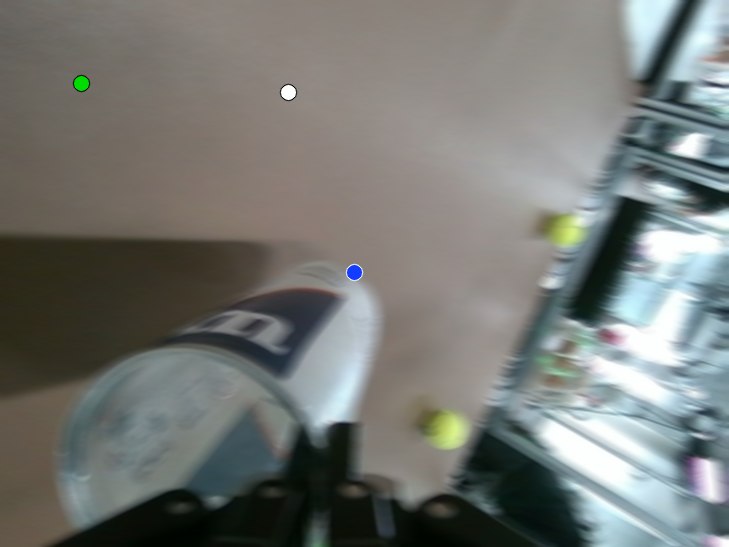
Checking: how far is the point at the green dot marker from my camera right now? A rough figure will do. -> around 0.20 meters
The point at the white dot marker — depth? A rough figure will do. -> around 0.29 meters
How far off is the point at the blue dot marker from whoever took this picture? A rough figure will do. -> around 0.45 meters
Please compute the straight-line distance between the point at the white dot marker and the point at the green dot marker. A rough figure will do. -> around 0.12 meters
